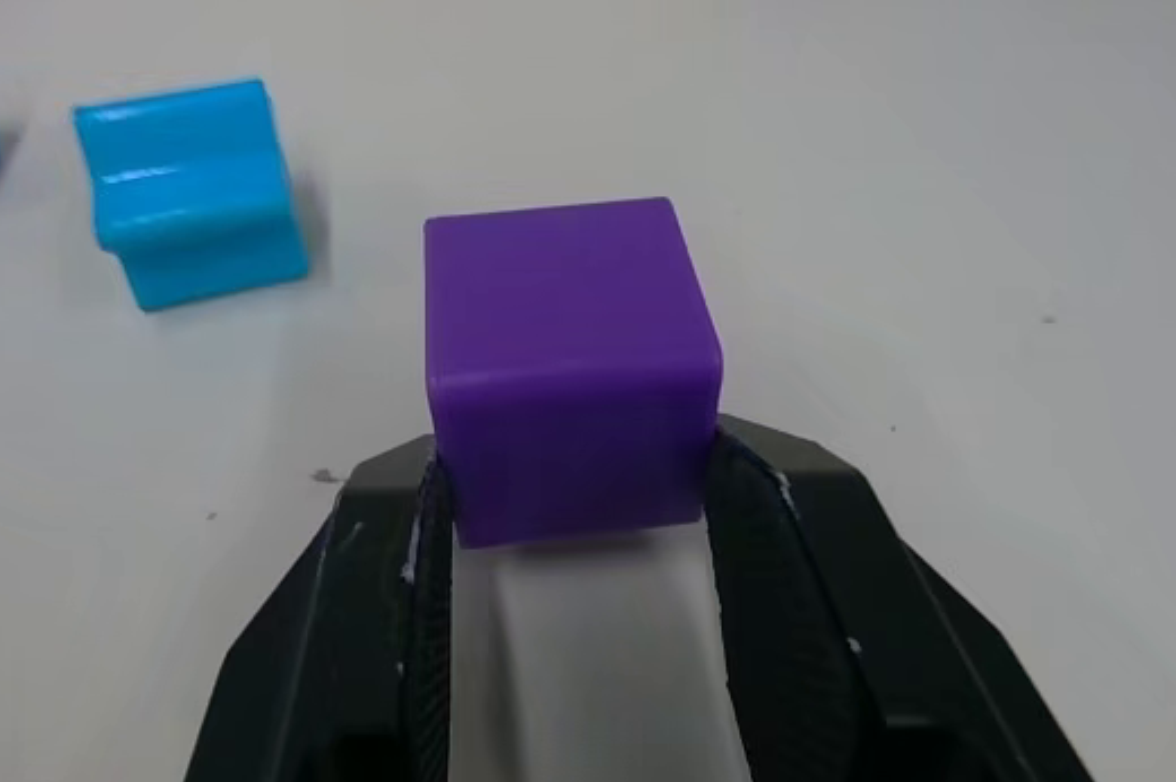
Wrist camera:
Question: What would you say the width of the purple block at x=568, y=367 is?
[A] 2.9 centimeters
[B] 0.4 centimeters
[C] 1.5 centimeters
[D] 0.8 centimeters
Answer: A

